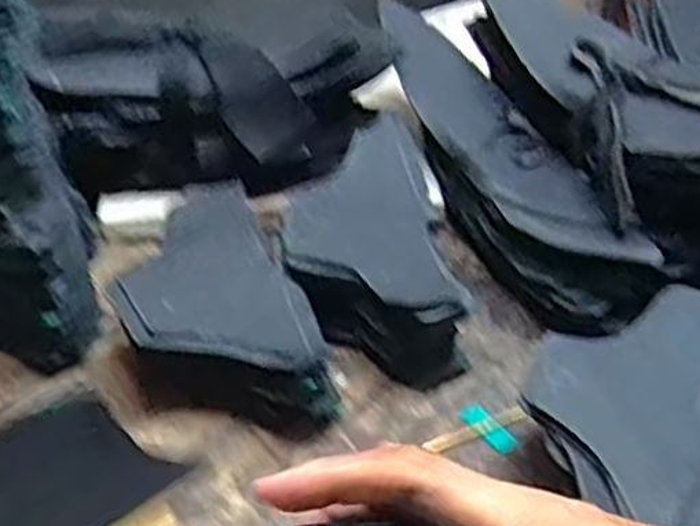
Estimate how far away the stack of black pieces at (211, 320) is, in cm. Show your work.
Endpoints: (187, 194), (325, 427)
Real size ≈ 15.0 cm
Size in pixels = √((325 - 187)² + (427 - 194)²) = 271 px
Focal length ≈ 870 px
Depth = focal length × real size / size in pixels = 870 × 15.0 / 271 = 48.2 cm
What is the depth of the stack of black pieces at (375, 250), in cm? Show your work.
Endpoints: (365, 125), (454, 378)
Real size ≈ 15.9 cm
Size in pixels = √((454 - 365)² + (378 - 125)²) = 268 px
Depth = focal length × real size / size in pixels = 870 × 15.9 / 268 = 51.6 cm
